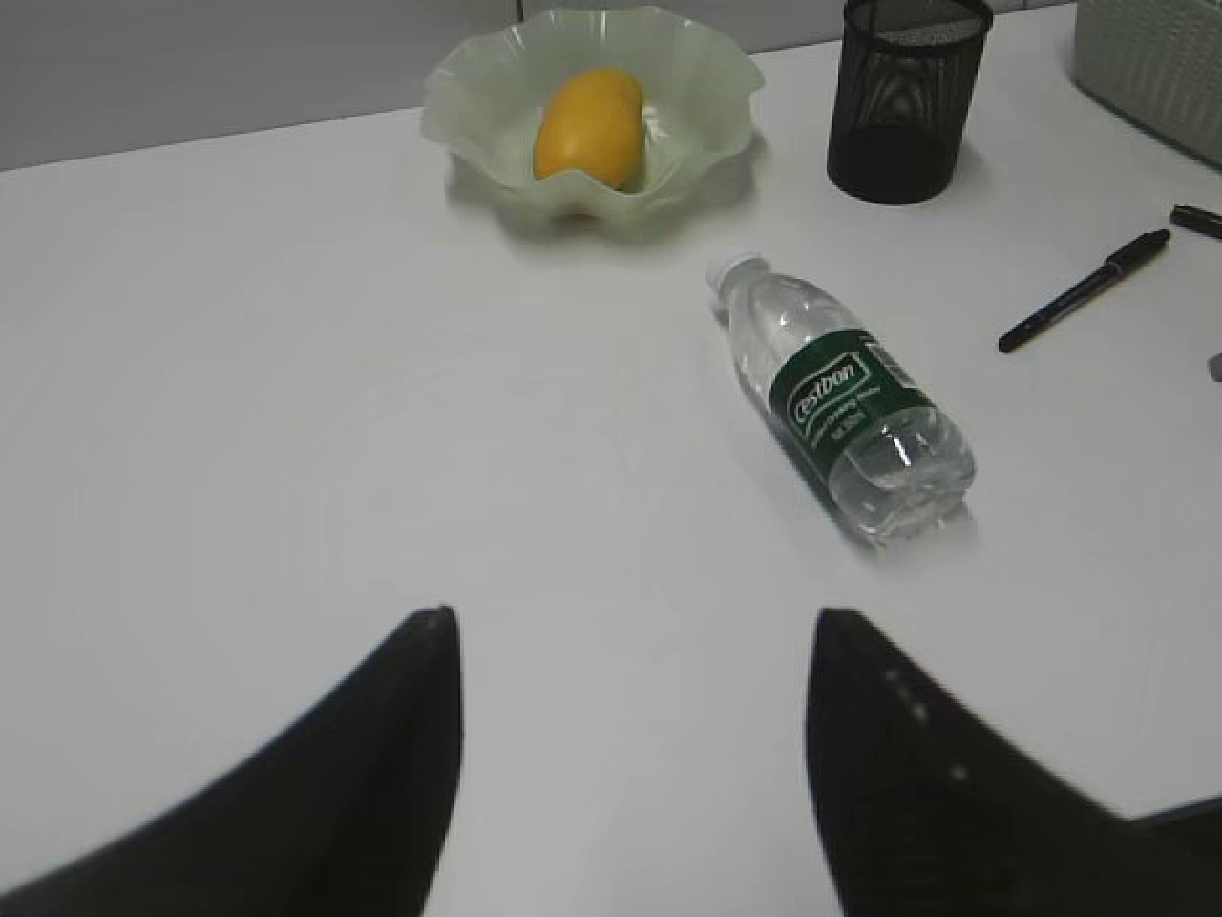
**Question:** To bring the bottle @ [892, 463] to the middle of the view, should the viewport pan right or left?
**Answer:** right

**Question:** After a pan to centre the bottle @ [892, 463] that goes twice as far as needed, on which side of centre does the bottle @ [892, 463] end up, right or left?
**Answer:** left

